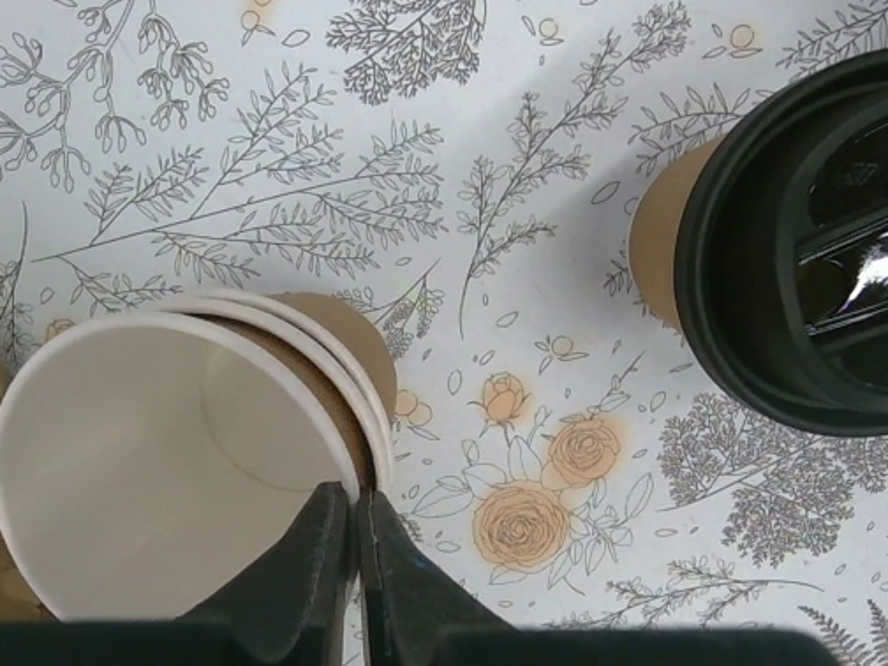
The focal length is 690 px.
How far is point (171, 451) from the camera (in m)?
0.221
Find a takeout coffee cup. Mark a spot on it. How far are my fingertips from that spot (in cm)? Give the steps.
Where the fingertips would meet: at (353, 502), depth ≈ 14.9 cm
Takeout coffee cup: at (783, 244), depth ≈ 14.4 cm
Ahead = object depth − fingertip depth = 14.4 − 14.9 = -0.5 cm
Right of the fingertips ≈ 9.1 cm
Down from the fingertips ≈ -5.5 cm
Straight-line distance = √(ahead² + right² + down²) = √((-0.5)² + 9.1² + (-5.5)²) = 10.6 cm
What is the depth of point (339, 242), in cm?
25.5
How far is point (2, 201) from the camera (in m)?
0.256
